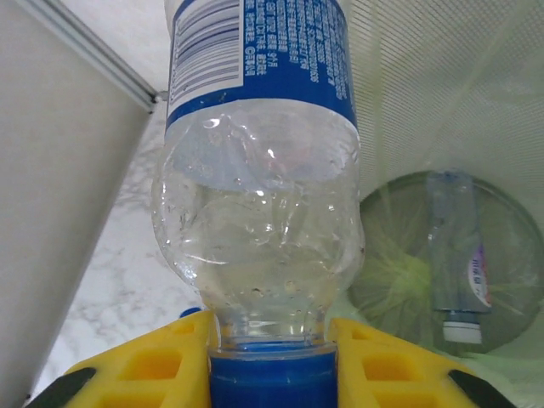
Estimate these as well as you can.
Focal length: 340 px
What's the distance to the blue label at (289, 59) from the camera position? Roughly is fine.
Roughly 9cm.
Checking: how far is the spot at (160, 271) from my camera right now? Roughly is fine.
Roughly 56cm.
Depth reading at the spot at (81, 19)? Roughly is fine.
Roughly 62cm.
